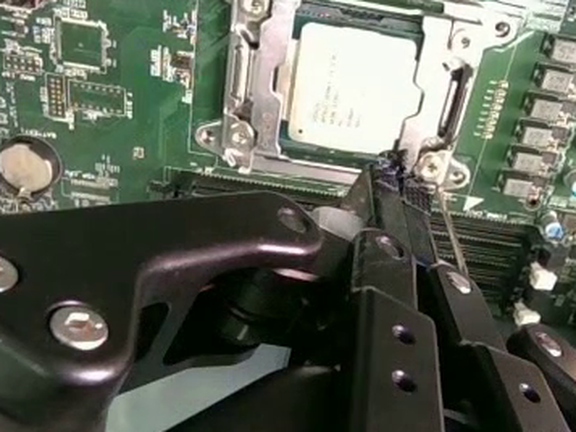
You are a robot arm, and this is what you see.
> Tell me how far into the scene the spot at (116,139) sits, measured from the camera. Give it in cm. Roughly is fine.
24
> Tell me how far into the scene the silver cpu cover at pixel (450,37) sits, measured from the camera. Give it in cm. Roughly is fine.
21
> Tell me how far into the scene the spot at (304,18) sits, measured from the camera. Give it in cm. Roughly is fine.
21
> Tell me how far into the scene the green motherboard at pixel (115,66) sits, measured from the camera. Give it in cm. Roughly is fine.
23
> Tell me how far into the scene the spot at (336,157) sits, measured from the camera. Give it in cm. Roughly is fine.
23
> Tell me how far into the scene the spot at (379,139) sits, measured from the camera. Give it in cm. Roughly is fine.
22
